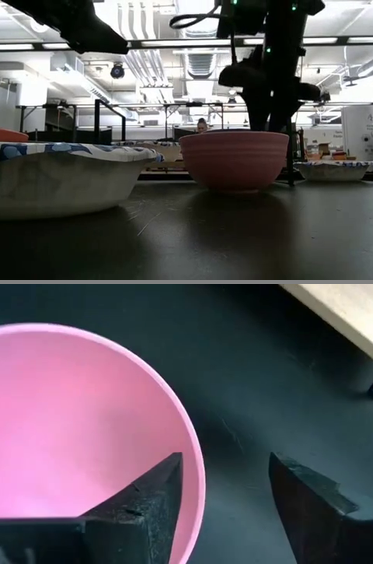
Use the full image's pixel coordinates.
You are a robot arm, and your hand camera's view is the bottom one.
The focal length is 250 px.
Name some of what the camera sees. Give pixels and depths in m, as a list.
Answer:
- pink bowl (53, 432): 0.171 m
- black tabletop (273, 400): 0.186 m

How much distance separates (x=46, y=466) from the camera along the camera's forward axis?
175 millimetres

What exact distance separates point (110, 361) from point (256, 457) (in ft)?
0.396

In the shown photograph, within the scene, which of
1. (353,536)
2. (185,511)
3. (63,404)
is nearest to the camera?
(353,536)

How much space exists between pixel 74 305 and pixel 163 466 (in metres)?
0.160

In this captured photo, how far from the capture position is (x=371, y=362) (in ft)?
0.597

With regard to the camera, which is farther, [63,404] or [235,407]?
[235,407]

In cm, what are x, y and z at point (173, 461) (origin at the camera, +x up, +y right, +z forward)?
(-1.4, -0.5, 9.4)

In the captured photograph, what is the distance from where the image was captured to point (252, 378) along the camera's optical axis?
0.186 m

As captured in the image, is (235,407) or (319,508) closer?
(319,508)

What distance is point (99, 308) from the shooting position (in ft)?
0.623

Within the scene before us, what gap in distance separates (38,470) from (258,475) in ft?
0.498

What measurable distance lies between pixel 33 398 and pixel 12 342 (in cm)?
4.0

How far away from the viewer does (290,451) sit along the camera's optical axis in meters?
0.187

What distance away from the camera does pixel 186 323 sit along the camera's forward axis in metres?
0.187

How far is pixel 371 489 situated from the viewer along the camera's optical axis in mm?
184

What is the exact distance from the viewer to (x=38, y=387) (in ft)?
0.495

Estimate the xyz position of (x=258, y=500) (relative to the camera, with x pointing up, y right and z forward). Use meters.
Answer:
(-0.058, 0.055, 0.189)
